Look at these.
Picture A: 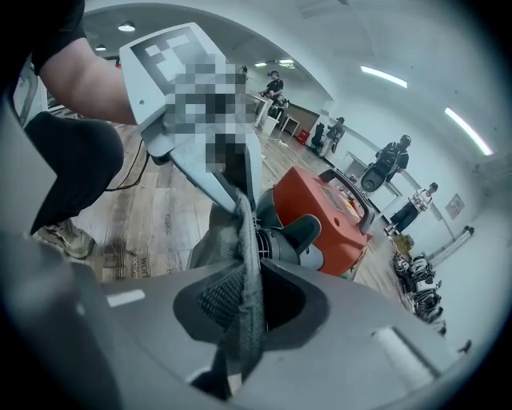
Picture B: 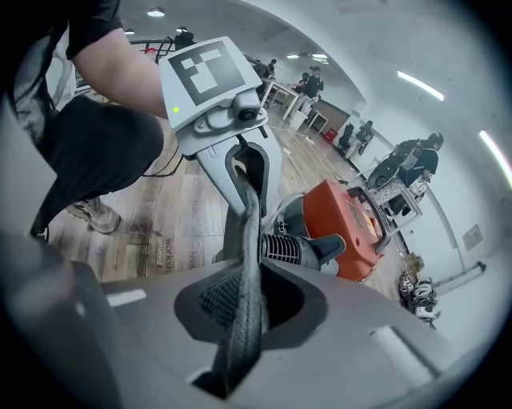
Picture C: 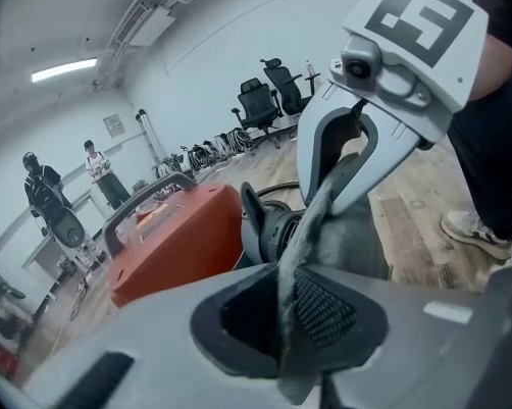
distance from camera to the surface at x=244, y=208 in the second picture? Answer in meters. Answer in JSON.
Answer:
{"estimate_m": 0.138}
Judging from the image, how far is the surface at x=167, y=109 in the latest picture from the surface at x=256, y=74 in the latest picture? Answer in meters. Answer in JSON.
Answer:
{"estimate_m": 2.246}
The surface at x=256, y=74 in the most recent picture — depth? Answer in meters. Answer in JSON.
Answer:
{"estimate_m": 1.931}
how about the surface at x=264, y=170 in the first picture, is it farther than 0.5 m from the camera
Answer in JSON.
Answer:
{"estimate": true}
